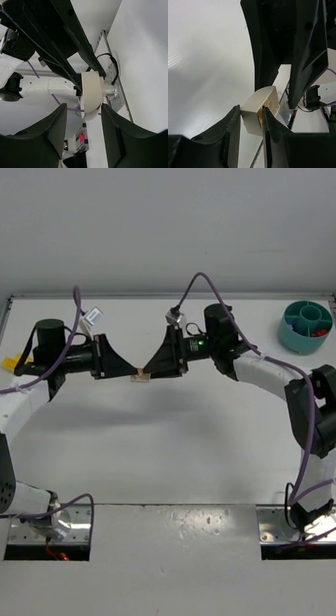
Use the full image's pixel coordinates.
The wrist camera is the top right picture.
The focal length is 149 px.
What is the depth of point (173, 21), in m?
0.322
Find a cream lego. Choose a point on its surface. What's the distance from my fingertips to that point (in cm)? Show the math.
Where the fingertips would meet: pixel (251, 109), depth ≈ 14.9 cm
Cream lego: pixel (257, 113), depth ≈ 13.4 cm
Ahead = object depth - fingertip depth = 13.4 - 14.9 = -1.5 cm
Right of the fingertips ≈ 0.6 cm
Down from the fingertips ≈ 0.1 cm
Total distance = √(ahead² + right² + down²) = √((-1.5)² + 0.6² + 0.1²) = 1.6 cm
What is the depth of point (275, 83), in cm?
62.5
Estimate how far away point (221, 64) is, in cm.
41.0
